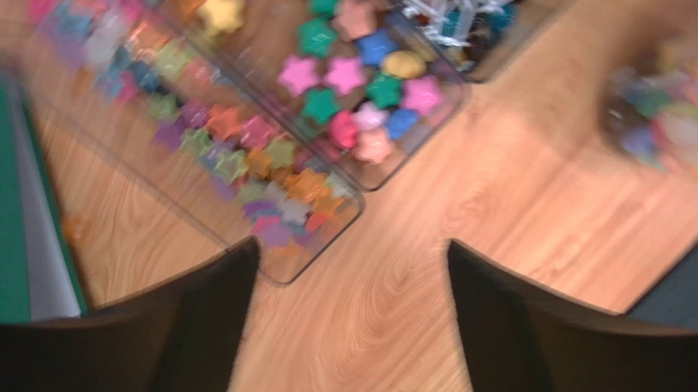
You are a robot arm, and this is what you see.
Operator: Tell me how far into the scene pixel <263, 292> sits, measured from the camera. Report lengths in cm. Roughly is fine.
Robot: ~29 centimetres.
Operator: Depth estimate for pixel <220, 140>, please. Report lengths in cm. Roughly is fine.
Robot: ~24 centimetres.
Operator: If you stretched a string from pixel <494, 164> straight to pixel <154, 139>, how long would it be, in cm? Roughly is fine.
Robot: ~24 centimetres.
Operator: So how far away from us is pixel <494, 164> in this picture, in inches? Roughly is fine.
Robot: ~10 inches.
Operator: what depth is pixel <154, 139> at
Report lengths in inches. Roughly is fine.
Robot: ~10 inches.
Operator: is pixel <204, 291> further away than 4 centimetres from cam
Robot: Yes.
